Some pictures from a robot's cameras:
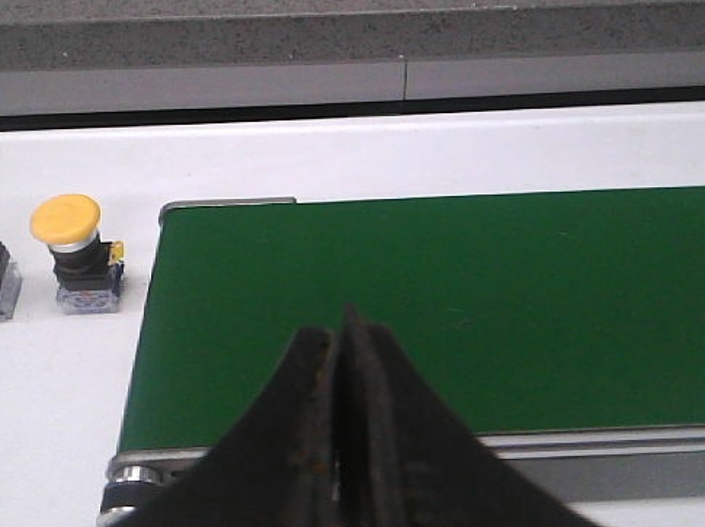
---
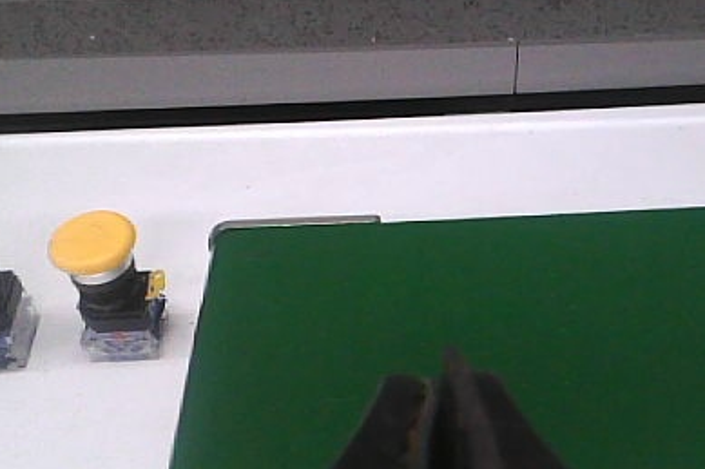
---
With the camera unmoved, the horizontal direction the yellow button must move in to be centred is right.
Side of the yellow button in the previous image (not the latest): left.
